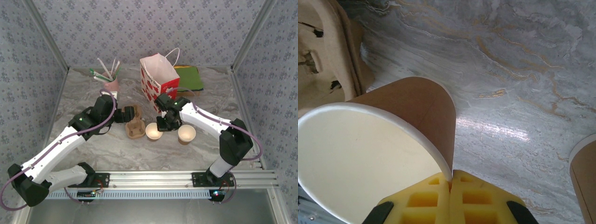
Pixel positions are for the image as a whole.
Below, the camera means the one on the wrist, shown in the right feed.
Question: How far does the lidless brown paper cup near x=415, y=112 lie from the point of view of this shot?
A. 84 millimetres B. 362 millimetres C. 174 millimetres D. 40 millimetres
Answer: A

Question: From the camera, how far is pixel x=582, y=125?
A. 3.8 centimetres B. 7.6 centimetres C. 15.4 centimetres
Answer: C

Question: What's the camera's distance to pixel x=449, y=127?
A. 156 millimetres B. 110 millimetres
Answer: B

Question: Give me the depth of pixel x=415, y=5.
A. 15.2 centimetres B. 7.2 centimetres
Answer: A

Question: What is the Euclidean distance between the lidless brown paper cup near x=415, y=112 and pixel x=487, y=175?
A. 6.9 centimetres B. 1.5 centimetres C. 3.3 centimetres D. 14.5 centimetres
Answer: D

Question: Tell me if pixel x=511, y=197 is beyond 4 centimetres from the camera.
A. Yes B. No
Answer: A

